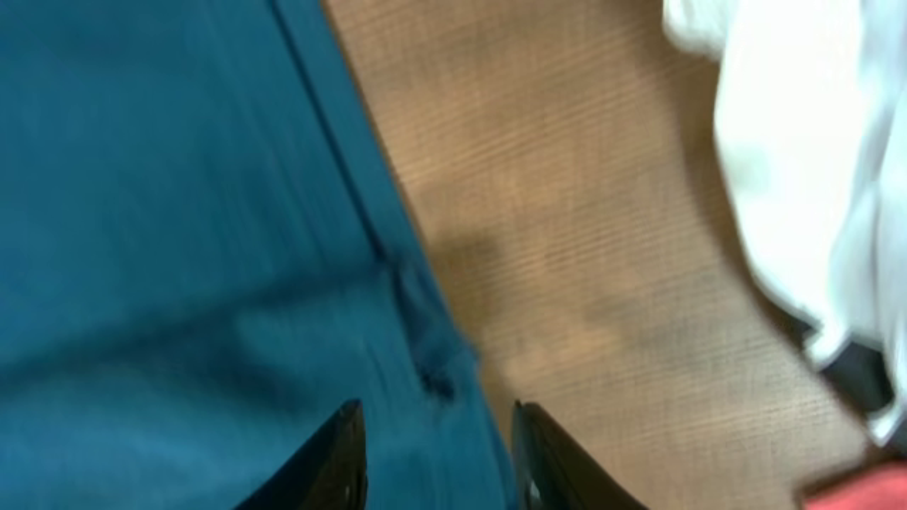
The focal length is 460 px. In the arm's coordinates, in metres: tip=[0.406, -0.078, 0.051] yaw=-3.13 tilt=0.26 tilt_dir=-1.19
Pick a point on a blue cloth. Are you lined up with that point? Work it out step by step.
Blue cloth: at (221, 303)
Going straight down, the gripper lands at: (467, 323)
Error right in the picture ≈ -0.089 m
Error up in the picture ≈ 0.003 m
Picture right, in the arm's axes = (cos(yaw), sin(yaw)) = (cos(-3.13), sin(-3.13)) = (-1.000, -0.012)
Picture up, in the arm's axes = (-sin(yaw), cos(yaw)) = (0.012, -1.000)
Move = error right × picture right + error up × picture up = -0.089 × (-1.000, -0.012) + 0.003 × (0.012, -1.000) = (0.089, -0.002) m
Goal = tip + move = (0.406, -0.078) + (0.089, -0.002) = (0.495, -0.080) m
Length of the move = √(0.089² + (-0.002)²) = 0.089 m
Lined up (within 0.02 m)? 0.089 ≥ 0.02, so no
